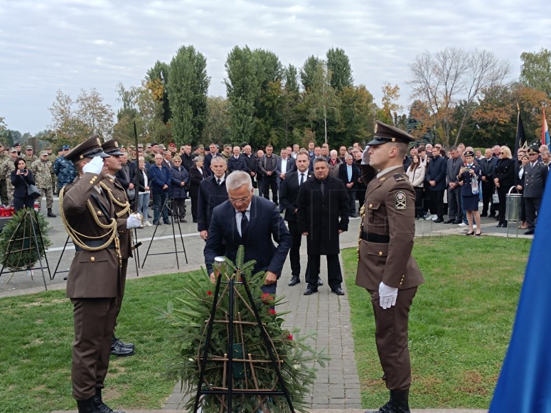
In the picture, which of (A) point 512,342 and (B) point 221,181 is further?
(B) point 221,181

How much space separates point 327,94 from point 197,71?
47.0 feet

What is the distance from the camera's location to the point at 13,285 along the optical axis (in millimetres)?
10469

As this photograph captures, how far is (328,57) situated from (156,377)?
6935cm

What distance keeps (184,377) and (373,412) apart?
1.70 metres

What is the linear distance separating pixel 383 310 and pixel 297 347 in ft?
2.70

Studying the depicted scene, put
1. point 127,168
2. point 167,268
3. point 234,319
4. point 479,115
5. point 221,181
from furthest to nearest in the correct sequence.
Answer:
point 479,115 > point 127,168 > point 167,268 > point 221,181 > point 234,319

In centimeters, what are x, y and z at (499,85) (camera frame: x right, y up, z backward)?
(2314, 1255, -5909)

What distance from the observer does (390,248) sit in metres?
4.55

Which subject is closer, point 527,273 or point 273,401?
point 527,273

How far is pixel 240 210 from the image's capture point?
5.25 metres

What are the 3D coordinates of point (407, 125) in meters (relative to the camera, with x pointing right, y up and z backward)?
(15.04, 9.23, -65.31)

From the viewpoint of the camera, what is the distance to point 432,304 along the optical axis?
8516 millimetres

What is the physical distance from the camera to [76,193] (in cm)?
475

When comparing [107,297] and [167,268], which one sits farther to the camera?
[167,268]

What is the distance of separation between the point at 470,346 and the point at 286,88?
197 ft

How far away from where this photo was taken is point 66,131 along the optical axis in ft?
146

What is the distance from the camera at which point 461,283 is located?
980 centimetres

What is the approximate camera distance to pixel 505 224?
56.9ft

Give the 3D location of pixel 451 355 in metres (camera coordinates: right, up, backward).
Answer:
(1.94, -1.64, -6.32)

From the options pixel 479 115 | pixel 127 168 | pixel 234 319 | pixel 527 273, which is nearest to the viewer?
pixel 527 273

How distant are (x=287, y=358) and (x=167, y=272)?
24.0 feet

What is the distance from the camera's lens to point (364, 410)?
197 inches
